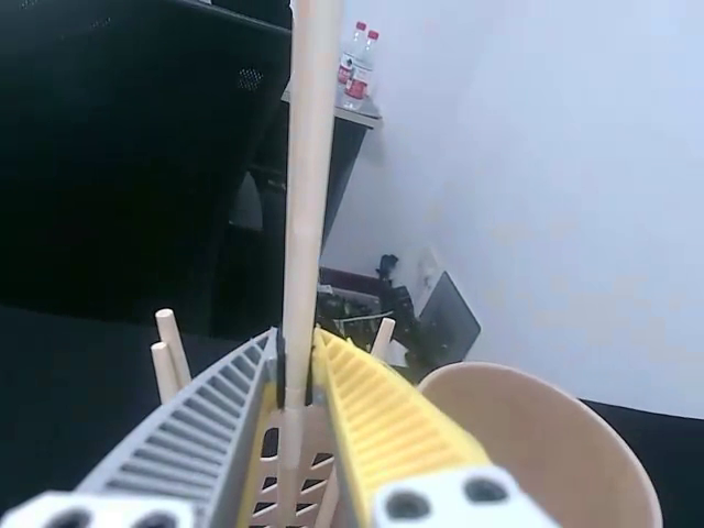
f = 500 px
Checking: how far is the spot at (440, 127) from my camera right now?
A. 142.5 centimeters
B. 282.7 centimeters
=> A. 142.5 centimeters
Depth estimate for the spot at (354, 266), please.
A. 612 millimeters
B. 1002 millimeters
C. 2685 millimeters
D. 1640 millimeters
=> D. 1640 millimeters
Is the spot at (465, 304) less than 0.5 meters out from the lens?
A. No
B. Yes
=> A. No
